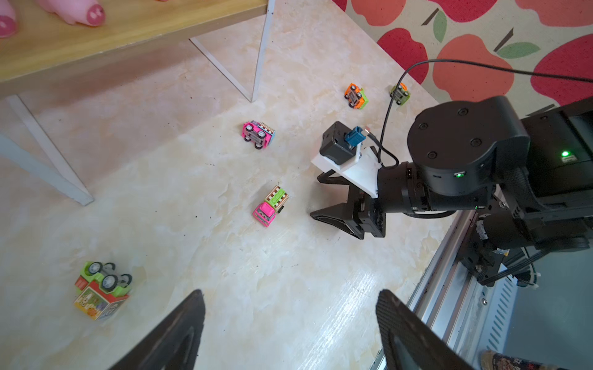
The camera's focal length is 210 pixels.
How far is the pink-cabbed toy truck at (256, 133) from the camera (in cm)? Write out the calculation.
Real span ≈ 5.0 cm
Opposite edges: (243, 126), (270, 142)
Span in pixels = sqrt((270 - 243)^2 + (142 - 126)^2) = 31 px
Distance = focal length * real span / span in pixels = 210 * 5.0 / 31 = 33.9 cm
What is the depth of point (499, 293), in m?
0.370
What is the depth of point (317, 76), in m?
0.479
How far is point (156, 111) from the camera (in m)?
0.338
